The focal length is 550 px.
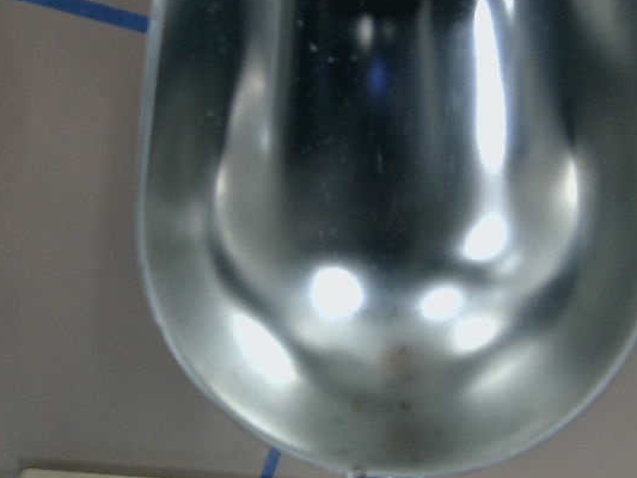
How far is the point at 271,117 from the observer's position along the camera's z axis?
15.7 centimetres

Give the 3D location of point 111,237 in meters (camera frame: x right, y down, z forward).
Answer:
(-0.136, -0.001, 0.368)

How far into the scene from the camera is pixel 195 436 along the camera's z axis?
0.444m

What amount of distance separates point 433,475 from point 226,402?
0.172 feet

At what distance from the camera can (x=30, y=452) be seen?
440mm

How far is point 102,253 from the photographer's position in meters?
0.372

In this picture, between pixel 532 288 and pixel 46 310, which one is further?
pixel 46 310

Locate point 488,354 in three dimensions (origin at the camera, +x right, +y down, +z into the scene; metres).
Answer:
(0.044, 0.030, 0.143)

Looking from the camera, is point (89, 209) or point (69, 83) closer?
point (69, 83)

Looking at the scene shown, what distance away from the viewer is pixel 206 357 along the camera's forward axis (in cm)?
14.5

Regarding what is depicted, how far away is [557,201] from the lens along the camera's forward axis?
15.0cm

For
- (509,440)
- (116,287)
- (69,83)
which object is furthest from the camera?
(116,287)

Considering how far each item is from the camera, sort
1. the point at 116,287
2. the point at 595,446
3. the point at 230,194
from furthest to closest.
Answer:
the point at 595,446 > the point at 116,287 > the point at 230,194

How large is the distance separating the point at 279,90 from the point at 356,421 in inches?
3.62

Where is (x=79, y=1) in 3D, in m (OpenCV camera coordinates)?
(-0.133, -0.132, 0.305)

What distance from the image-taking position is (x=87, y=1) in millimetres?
305

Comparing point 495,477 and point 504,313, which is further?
point 495,477

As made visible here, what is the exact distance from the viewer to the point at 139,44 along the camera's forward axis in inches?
12.45

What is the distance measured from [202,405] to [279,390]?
0.314m

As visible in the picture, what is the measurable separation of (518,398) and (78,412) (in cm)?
38.2

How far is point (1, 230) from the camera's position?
0.361m

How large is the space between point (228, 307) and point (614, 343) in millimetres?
103

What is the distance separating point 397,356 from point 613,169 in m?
0.081
